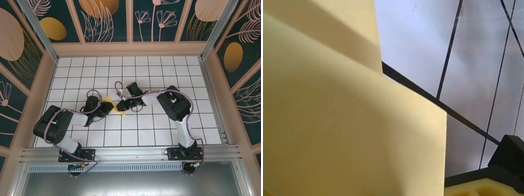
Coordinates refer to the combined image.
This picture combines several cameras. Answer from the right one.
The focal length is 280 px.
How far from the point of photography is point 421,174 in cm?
10.4

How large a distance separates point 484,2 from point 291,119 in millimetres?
163

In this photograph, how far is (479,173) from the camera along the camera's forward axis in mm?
132

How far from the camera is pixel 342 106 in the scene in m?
0.085

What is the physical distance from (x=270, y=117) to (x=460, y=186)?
0.088 metres

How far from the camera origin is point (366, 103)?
0.292ft

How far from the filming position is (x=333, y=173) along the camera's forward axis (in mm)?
85

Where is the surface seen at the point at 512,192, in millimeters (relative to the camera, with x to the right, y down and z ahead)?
(51, 41, 121)

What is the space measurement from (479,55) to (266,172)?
6.40 inches

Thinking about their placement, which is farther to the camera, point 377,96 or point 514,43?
point 514,43

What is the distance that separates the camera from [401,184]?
0.325ft

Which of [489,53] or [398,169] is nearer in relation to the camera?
[398,169]

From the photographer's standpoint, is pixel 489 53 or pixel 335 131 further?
pixel 489 53

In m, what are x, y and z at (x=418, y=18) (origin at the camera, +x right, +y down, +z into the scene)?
(0.011, -0.035, 0.128)

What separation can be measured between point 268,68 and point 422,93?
8.2 centimetres

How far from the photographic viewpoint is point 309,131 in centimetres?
7.9

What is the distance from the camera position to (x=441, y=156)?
0.111 metres
